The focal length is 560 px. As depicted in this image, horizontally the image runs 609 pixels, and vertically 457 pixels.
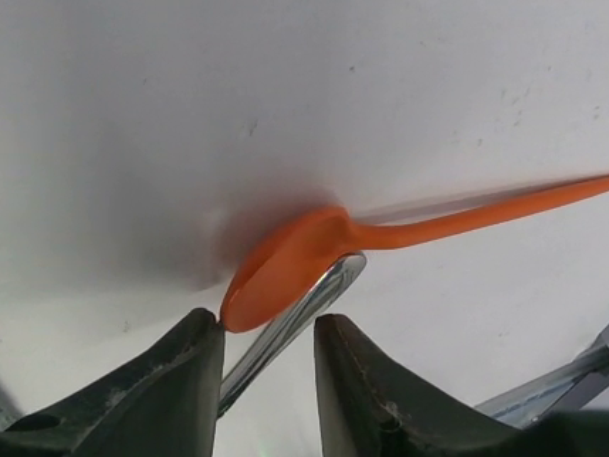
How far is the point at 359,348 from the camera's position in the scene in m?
0.111

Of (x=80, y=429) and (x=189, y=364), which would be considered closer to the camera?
(x=80, y=429)

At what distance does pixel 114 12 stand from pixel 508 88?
101mm

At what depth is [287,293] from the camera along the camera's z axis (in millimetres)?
158

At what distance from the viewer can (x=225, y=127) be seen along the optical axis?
0.372 feet

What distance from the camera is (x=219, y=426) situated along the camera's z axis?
233 millimetres

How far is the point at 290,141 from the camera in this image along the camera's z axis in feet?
0.409

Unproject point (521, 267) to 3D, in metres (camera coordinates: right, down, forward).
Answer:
(0.093, 0.017, 0.244)

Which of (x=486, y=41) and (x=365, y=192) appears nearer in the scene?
(x=486, y=41)

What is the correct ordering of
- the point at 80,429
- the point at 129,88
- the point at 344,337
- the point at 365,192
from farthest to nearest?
the point at 365,192 → the point at 344,337 → the point at 129,88 → the point at 80,429

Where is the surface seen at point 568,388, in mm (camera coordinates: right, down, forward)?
(243, 148, 517)

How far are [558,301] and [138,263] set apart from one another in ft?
0.824

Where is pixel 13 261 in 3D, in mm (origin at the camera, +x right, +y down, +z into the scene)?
(-61, 7, 114)

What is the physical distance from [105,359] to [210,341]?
2.16 inches

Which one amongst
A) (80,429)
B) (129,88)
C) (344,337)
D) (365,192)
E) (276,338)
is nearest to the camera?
(80,429)

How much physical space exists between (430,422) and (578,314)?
12.24 inches

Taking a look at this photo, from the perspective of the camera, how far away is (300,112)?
0.120 meters

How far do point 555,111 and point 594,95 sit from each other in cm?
1.3

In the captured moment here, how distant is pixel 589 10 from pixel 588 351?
1.288ft

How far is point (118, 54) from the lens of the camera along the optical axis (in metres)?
0.092

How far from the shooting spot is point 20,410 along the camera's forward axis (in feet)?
0.514

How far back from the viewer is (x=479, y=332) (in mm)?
288

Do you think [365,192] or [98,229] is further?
[365,192]
